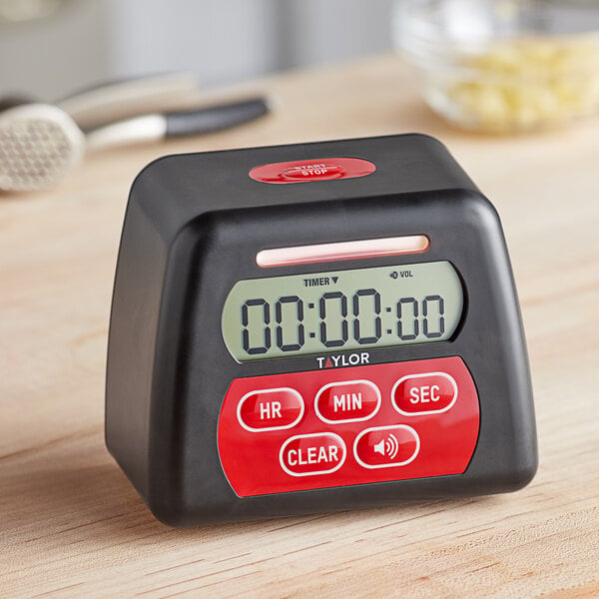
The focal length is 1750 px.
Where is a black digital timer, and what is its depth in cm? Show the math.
Position in the image: (315, 332)
Edge pixels: (112, 332), (522, 335)
Apparent span = sqrt((522 - 112)**2 + (335 - 332)**2) = 410 px
Real span ~ 10.0 cm
Distance from the camera = focal length * real span / apparent span = 1750 * 10.0 / 410 = 42.7 cm
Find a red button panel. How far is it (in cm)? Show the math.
Position in the image: (347, 425)
Edge pixels: (218, 441), (477, 411)
Apparent span = sqrt((477 - 218)**2 + (441 - 411)**2) = 261 px
Real span ~ 6.4 cm
Distance from the camera = focal length * real span / apparent span = 1750 * 6.4 / 261 = 42.9 cm
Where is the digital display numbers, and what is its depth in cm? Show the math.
Position in the image: (342, 311)
Edge pixels: (221, 323), (462, 298)
Apparent span = sqrt((462 - 221)**2 + (323 - 298)**2) = 242 px
Real span ~ 5.9 cm
Distance from the camera = focal length * real span / apparent span = 1750 * 5.9 / 242 = 42.7 cm
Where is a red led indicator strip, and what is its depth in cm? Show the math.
Position in the image: (343, 251)
Edge pixels: (256, 259), (429, 243)
Apparent span = sqrt((429 - 256)**2 + (259 - 243)**2) = 174 px
Real span ~ 4.2 cm
Distance from the camera = focal length * real span / apparent span = 1750 * 4.2 / 174 = 42.2 cm
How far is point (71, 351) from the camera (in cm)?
55.2
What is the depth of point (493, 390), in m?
0.44
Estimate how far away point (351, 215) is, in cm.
41.6
